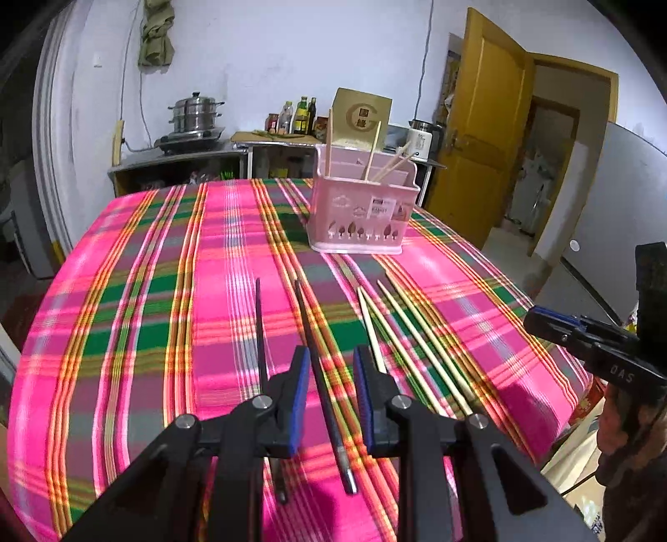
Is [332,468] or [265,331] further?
[265,331]

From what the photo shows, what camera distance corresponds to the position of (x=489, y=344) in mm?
263

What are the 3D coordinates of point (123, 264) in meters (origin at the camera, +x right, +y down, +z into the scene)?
(-0.294, -0.030, 0.277)

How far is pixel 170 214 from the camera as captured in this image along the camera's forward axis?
1.325 feet

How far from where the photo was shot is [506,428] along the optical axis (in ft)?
0.57

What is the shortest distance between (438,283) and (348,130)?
1074 millimetres

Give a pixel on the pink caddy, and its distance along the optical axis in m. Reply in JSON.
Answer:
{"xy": [362, 217], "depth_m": 0.345}

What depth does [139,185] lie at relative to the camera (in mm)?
1019

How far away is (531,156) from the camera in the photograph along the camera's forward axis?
2.45m

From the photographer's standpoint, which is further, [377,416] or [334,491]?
[334,491]

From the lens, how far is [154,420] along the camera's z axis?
14.5 centimetres

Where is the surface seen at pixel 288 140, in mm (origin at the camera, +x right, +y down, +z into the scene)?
(-193, -682, 1054)

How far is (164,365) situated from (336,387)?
0.508 feet

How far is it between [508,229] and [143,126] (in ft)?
13.69

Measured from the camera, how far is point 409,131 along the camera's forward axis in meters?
1.19

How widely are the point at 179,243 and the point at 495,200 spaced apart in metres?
2.20

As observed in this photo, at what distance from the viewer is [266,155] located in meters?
1.33

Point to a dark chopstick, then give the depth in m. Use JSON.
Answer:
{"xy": [321, 375], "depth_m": 0.210}

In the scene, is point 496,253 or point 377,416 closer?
point 377,416

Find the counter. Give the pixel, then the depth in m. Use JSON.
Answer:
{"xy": [167, 292], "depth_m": 0.254}
